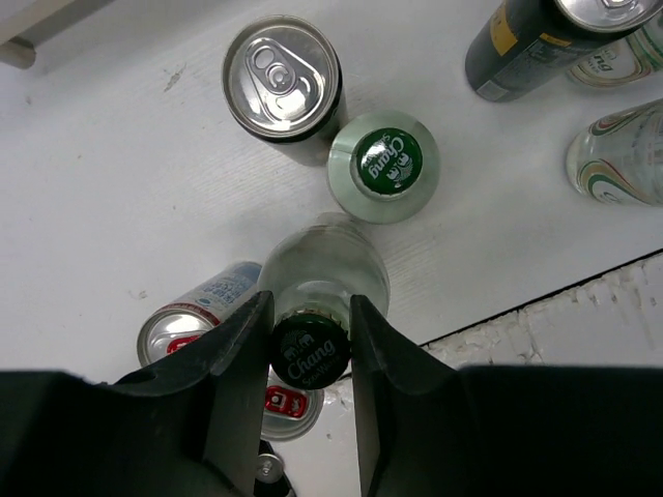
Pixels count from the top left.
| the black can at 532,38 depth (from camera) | 19.8 centimetres. |
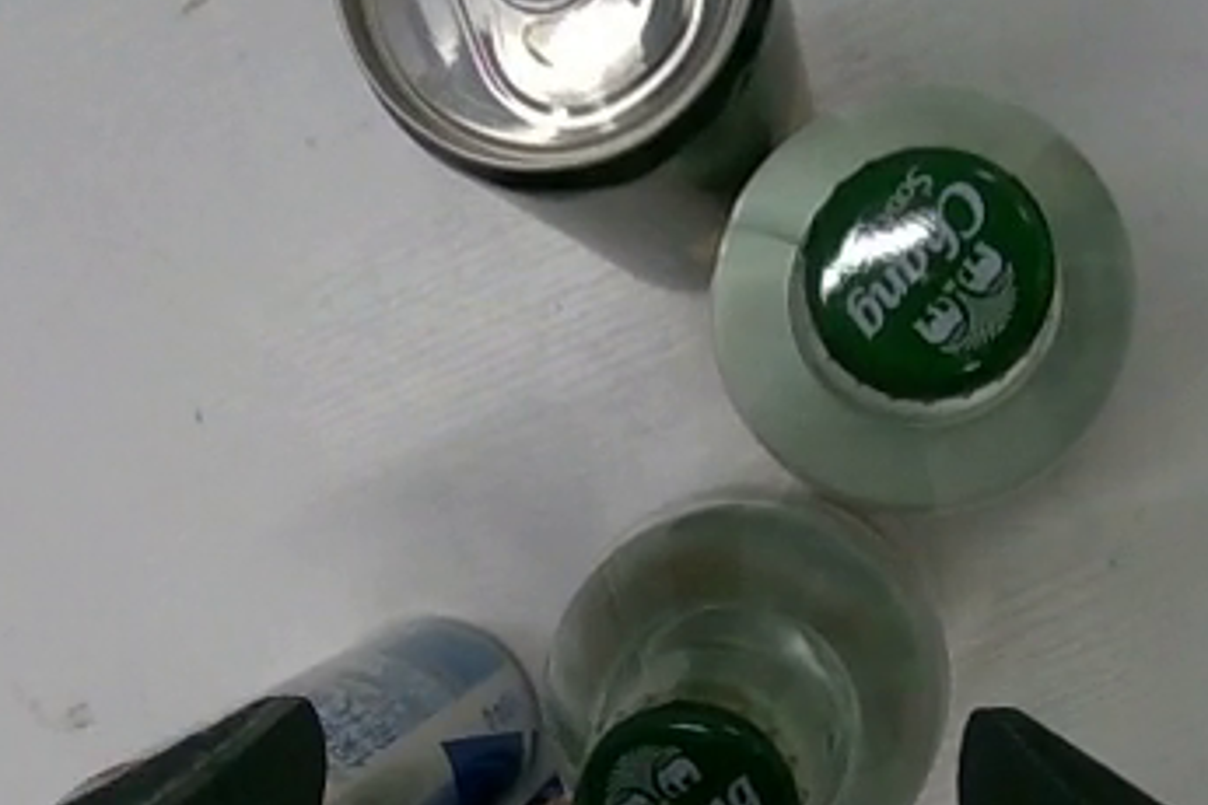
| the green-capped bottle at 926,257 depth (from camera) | 14.2 centimetres. |
